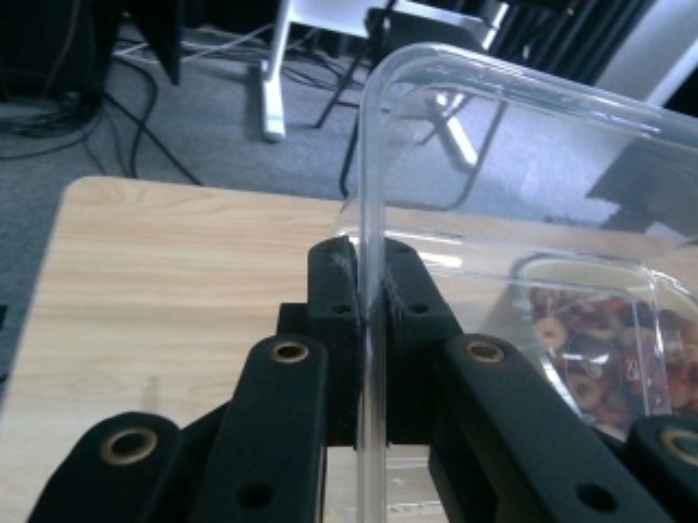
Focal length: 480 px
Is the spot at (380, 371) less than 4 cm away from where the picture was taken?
No.
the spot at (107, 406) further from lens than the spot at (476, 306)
Yes.
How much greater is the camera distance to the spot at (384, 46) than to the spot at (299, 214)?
77.3 cm.
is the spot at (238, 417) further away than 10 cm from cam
No.
